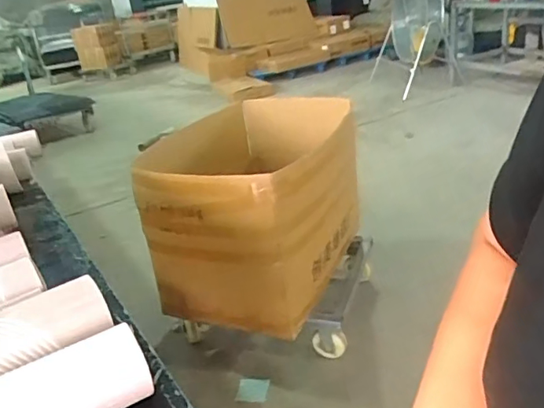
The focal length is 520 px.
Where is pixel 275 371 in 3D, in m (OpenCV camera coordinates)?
(0.013, 0.630, 1.939)

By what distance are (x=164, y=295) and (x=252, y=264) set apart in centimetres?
45.1

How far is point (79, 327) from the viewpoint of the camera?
0.649 m

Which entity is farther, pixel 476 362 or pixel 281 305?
pixel 281 305

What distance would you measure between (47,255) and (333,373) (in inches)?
53.08

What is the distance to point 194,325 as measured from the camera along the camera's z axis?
210.0cm

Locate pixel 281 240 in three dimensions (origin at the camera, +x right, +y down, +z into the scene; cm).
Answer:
(3.0, 11.2, 159.7)

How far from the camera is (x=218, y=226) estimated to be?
1.570 m

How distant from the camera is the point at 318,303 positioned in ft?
6.291

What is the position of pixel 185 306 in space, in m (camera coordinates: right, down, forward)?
(-0.313, 0.368, 1.856)

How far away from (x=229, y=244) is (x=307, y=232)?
282 mm

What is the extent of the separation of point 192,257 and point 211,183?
302mm

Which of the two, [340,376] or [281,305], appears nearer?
[281,305]

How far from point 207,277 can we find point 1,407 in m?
1.179

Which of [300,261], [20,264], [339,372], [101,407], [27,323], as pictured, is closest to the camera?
[101,407]

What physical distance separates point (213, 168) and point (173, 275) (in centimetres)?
88.9

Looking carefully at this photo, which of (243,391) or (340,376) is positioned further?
(340,376)

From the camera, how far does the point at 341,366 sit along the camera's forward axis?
205.6 centimetres

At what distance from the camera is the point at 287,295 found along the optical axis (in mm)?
1760

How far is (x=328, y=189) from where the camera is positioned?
1.831m

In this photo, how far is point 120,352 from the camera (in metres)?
0.592

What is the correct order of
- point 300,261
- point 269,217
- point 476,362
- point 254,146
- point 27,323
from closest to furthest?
1. point 476,362
2. point 27,323
3. point 269,217
4. point 300,261
5. point 254,146

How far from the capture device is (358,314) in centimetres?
217.4
